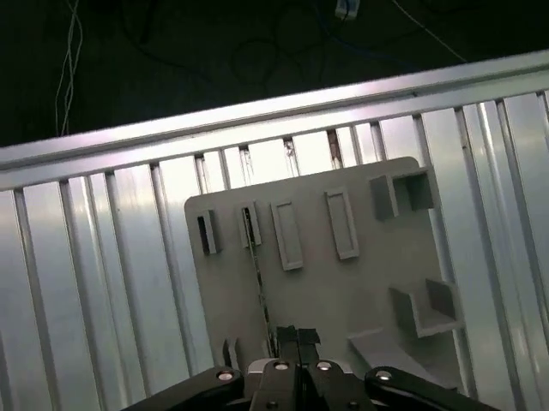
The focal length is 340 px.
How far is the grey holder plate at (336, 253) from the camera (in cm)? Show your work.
Actual size ~ 20.5 cm
Edge pixels: (205, 312), (438, 268)
Size in the image = sqrt((438 - 205)**2 + (312 - 268)**2) = 237 px
Distance = focal length * actual size / size in the image = 340 * 20.5 / 237 = 29.4 cm
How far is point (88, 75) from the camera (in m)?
1.11
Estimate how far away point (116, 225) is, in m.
0.30
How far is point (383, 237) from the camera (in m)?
0.29
